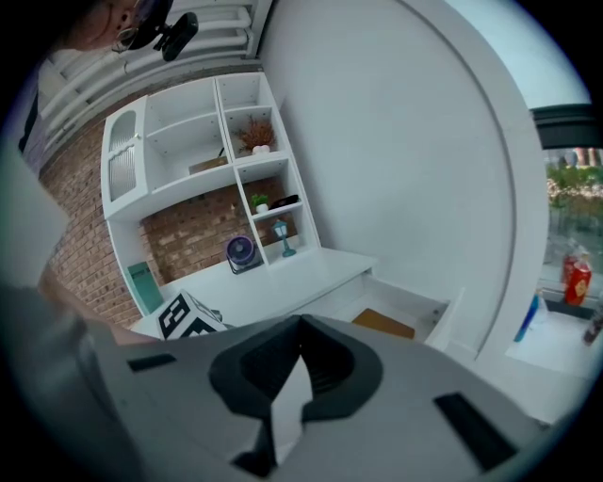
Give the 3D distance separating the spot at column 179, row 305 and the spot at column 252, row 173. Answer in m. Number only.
0.714

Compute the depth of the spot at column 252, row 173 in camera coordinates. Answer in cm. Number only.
68.8

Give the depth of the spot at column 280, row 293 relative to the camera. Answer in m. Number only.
0.406

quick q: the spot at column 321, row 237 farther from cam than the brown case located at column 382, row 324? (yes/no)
yes

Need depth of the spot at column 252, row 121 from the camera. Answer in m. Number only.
0.597

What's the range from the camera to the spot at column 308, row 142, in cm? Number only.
69.7

